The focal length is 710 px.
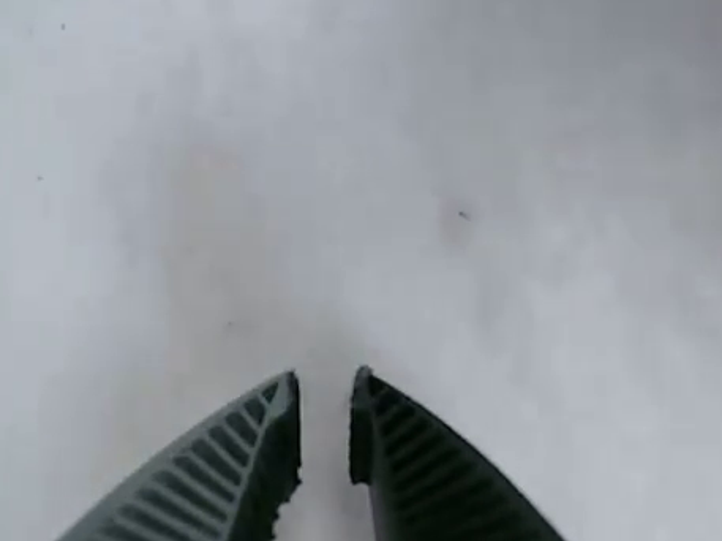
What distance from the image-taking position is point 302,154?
15.1 centimetres

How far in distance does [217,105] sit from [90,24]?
0.05 m

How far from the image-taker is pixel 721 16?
0.391 feet

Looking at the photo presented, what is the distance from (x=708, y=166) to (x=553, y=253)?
0.03 metres

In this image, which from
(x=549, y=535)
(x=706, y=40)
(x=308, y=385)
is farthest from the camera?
(x=308, y=385)

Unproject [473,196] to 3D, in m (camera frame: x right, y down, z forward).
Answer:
(0.021, -0.014, 0.134)

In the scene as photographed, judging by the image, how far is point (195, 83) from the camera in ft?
0.54

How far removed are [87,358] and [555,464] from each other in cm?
11.2

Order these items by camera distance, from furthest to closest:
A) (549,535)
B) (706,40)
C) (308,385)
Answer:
(308,385) > (706,40) > (549,535)

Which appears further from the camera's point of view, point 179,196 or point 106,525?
point 179,196

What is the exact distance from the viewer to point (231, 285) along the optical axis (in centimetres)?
15.6

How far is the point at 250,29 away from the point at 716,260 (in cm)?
10.6

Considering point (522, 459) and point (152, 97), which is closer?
point (522, 459)

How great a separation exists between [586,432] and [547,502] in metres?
0.01

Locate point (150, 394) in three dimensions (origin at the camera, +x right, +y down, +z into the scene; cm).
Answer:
(-4.8, 2.9, 16.3)

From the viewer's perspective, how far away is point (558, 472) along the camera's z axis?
0.12 metres

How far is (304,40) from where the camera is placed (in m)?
0.15

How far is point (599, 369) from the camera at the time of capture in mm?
123

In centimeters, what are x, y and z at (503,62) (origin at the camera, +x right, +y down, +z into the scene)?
(2.6, -3.9, 13.4)

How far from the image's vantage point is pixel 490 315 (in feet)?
0.43

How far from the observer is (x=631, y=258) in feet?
0.40

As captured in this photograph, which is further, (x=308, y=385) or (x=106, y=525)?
(x=308, y=385)

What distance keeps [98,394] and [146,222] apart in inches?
1.69
